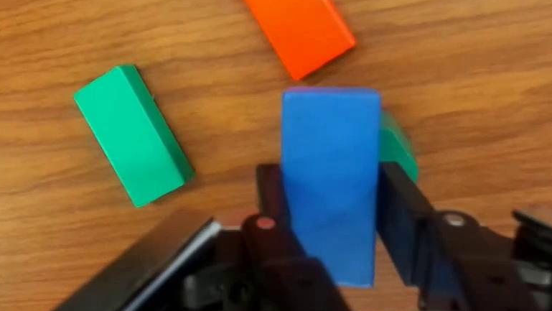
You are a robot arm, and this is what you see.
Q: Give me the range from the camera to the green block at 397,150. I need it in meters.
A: Roughly 0.189 m
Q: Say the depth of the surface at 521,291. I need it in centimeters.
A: Roughly 9.8 cm
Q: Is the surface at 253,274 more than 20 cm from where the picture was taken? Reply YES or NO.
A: NO
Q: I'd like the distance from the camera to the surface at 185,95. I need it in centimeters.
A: Roughly 24.2 cm
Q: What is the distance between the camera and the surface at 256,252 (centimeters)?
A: Roughly 11.4 cm
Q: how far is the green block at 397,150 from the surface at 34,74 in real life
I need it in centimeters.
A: Roughly 18.0 cm
